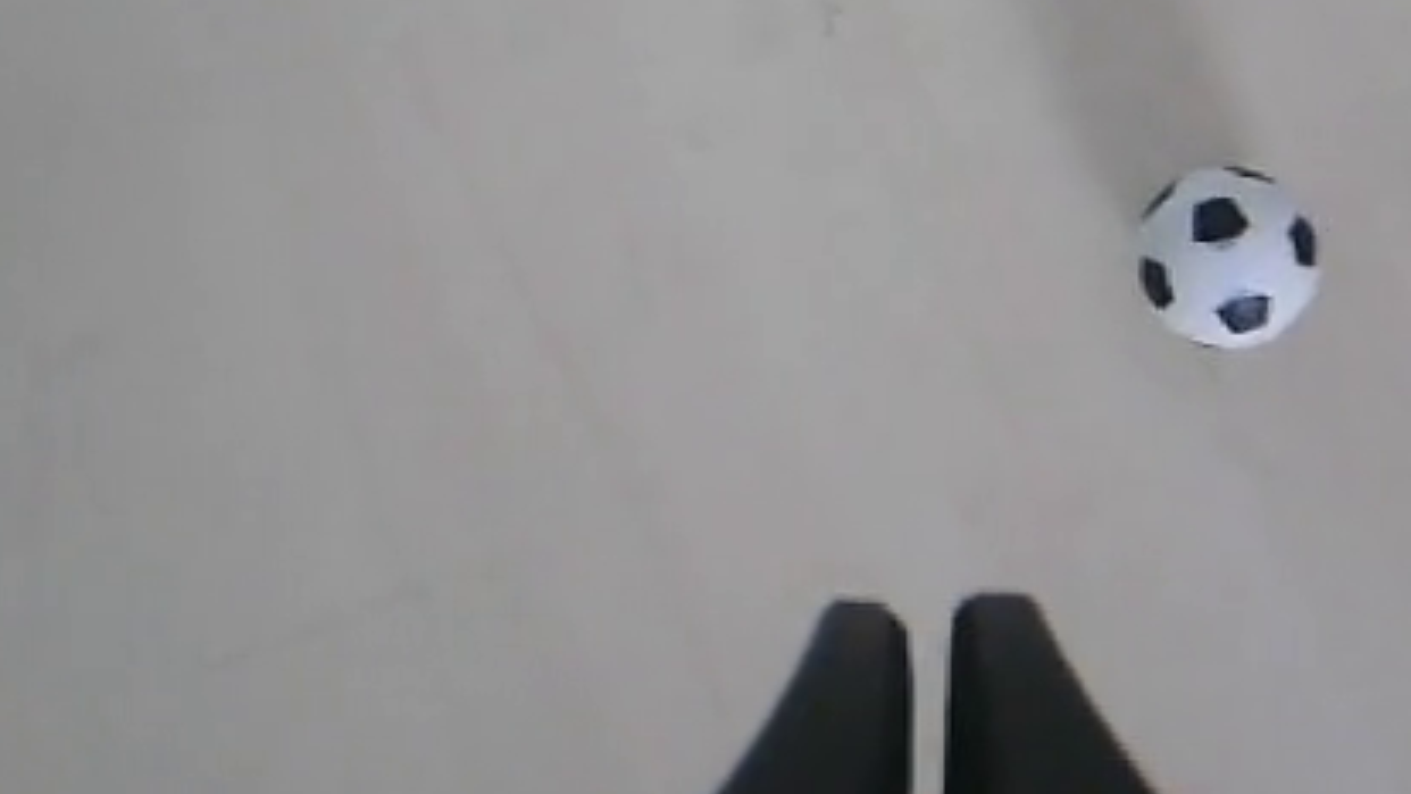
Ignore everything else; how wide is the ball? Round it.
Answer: about 3 centimetres
